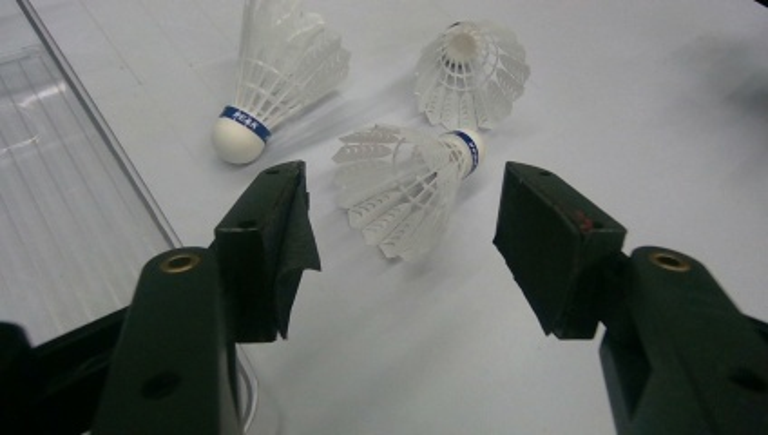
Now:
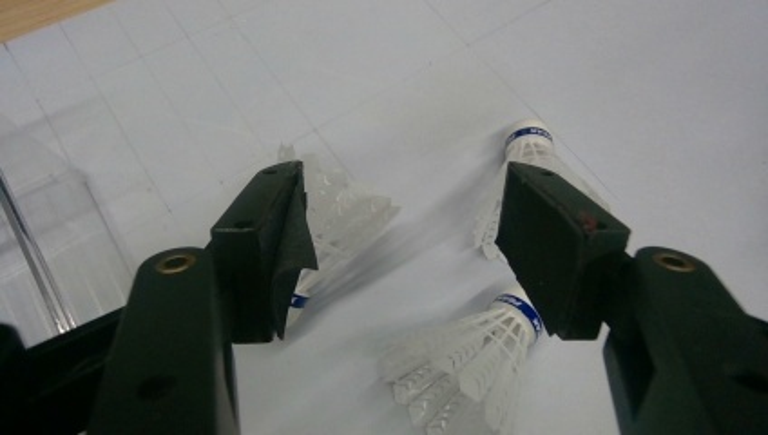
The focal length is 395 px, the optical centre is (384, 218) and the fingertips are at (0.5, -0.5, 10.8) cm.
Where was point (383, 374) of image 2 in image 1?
[339, 204]
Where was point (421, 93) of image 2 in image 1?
[370, 12]
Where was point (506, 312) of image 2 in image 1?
[446, 138]
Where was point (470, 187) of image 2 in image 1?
[413, 78]
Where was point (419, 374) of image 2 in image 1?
[371, 203]
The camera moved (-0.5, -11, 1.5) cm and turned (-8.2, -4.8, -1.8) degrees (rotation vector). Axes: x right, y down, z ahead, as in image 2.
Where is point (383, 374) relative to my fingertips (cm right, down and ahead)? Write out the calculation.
In image 1: (339, 204)
Lens distortion: small
With the camera's turn undone = (339, 204) rotated by (8.2, 4.8, 1.8) degrees = (373, 146)
Shift in y = 146 - 374 = -228 px
Pixels from centre = 146 - 218 = -72 px
Depth = (focal length · move down - pixels from centre · move ahead) / shift = (395 · (-11) - (-72) · 1.5) / (-228) = (-4345 - (-108)) / (-228) = -4237 / (-228) = 18.6 cm
Right of the camera = (x - centre x) · depth / focal length = (383 - 384) · 18.6 / 395 = 0.0 cm
Down from the camera = (y - centre y) · depth / focal length = (374 - 218) · 18.6 / 395 = 7.3 cm
Offset = (right, down, depth) - fingertips = (0.0, 7.3, 18.6) - (0.5, -0.5, 10.8) = (-0.5, 7.8, 7.8) cm
Would closing now pinch that exact spot? no
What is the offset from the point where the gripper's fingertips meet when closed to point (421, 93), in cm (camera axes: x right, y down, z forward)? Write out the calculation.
In image 1: (370, 12)
Lens distortion: small
With the camera's turn undone = (370, 12) rotated by (8.2, 4.8, 1.8) degrees = (411, -66)
Shift in y = -66 - 93 = -159 px
Pixels from centre = -66 - 218 = -284 px
Depth = (focal length · move down - pixels from centre · move ahead) / shift = (395 · (-11) - (-284) · 1.5) / (-159) = (-4345 - (-426)) / (-159) = -3919 / (-159) = 24.6 cm
Right of the camera = (x - centre x) · depth / focal length = (421 - 384) · 24.6 / 395 = 2.3 cm
Down from the camera = (y - centre y) · depth / focal length = (93 - 218) · 24.6 / 395 = -7.8 cm
Offset = (right, down, depth) - fingertips = (2.3, -7.8, 24.6) - (0.5, -0.5, 10.8) = (1.8, -7.3, 13.8) cm
Would closing now pinch that exact spot? no
